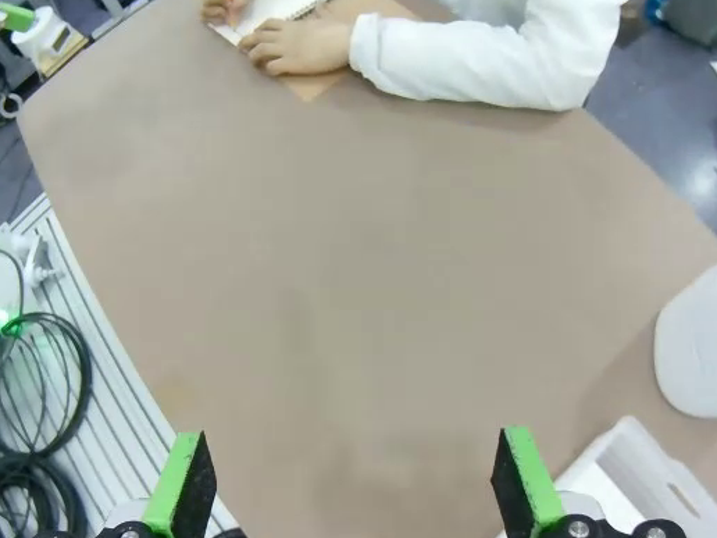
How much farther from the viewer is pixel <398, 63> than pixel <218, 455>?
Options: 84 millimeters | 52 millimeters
84 millimeters

